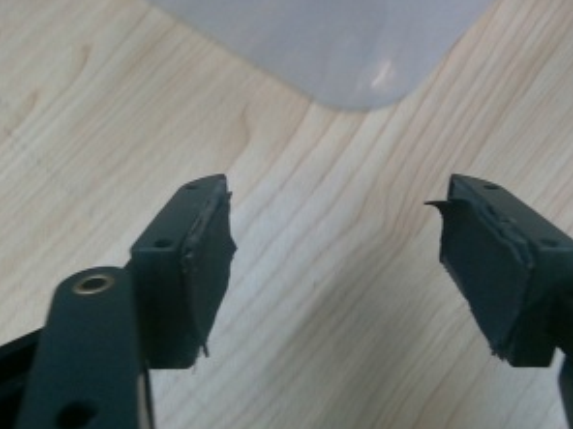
Where along the depth axis is the surface at x=281, y=408, counting from the camera? Answer in millimeters. Number only.
Answer:
124
Which of the surface at x=99, y=145 and the surface at x=455, y=169 is the camera farther from?
Answer:
surface at x=99, y=145
the depth at the surface at x=452, y=80? Answer in millimeters. Number only.
Answer:
154
Guess how far the surface at x=219, y=28 is from the lens. Answer in millimeters. Number only.
Answer:
191
How far is the surface at x=219, y=28 from the surface at x=140, y=116? Answer in millimeters. Number only.
Answer:
54
For this image, determine the depth of the surface at x=421, y=20. Answer in millimeters. Number only.
Answer:
168
How far are the surface at x=281, y=408 and the surface at x=421, y=20 from each other? Answer in millimeters. Number only.
Answer:
155
